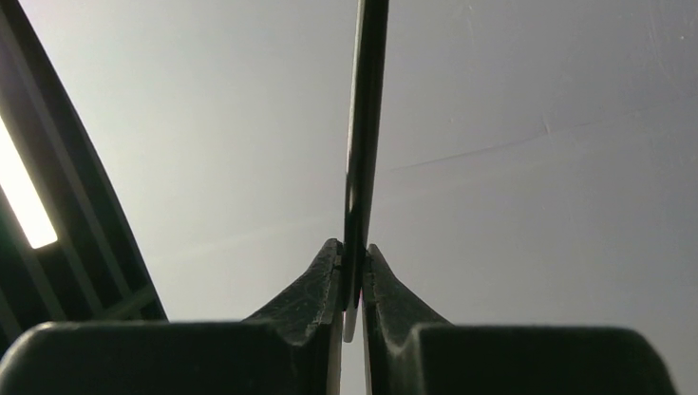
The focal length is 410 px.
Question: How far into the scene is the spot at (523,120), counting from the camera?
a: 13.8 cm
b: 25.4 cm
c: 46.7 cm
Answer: c

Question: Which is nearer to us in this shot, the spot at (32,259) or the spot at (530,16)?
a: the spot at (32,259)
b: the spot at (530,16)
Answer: b

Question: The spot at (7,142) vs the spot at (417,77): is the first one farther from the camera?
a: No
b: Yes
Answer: b

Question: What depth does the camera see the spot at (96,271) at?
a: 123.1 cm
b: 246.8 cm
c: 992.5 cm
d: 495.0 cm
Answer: b

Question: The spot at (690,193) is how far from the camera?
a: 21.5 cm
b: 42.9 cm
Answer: b

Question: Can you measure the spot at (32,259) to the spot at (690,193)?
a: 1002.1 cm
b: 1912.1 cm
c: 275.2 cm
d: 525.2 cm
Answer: c

